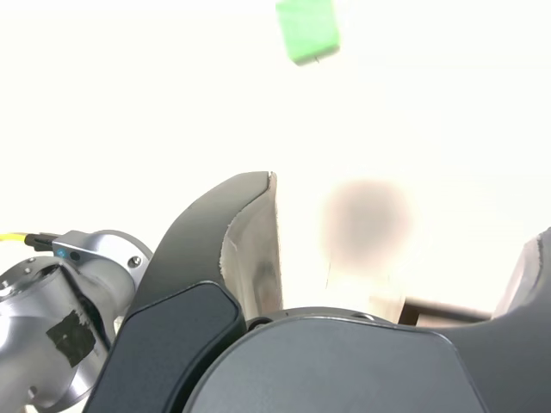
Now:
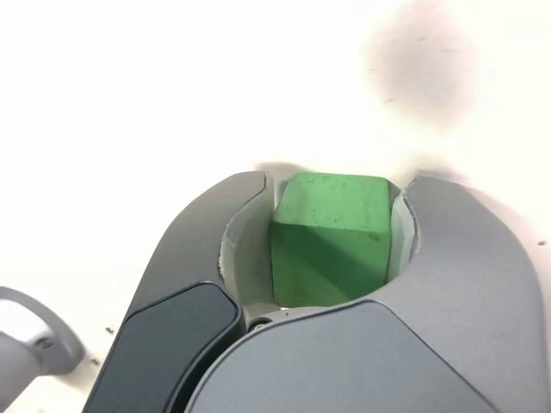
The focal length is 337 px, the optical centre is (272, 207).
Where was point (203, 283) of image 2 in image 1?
on the gripper
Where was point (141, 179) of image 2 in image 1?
[193, 62]
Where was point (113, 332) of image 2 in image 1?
hidden
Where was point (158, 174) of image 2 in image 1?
[203, 52]
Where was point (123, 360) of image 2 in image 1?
on the gripper
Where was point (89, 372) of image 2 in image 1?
hidden
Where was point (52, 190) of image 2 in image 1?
[134, 104]
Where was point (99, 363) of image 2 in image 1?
hidden
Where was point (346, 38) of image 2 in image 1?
out of view
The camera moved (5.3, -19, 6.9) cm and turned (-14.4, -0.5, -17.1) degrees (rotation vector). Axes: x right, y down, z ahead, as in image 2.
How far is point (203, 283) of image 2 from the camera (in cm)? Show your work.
Same point in image 1: it moves with the camera, so can't triangulate
Depth ≈ 7.4 cm
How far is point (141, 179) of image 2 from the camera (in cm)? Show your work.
Same point in image 1: (193, 62)
Lens distortion: small
Without the rotation = (193, 62) rotated by (14.4, 0.5, 17.1) degrees = (251, -73)
Shift in y = -73 - 179 = -252 px
Pixels from centre = -73 - 207 = -280 px
Depth = (focal length * move down - pixels from centre * move ahead) / shift = (337 * (-19) - (-280) * 6.9) / (-252) = (-6403 - (-1932)) / (-252) = -4471 / (-252) = 17.7 cm
